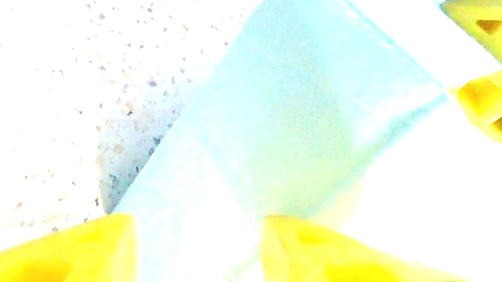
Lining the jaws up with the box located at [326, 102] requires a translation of 2.5 centimeters right and 3.1 centimeters up.
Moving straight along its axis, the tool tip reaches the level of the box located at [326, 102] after 0.6 centimeters.
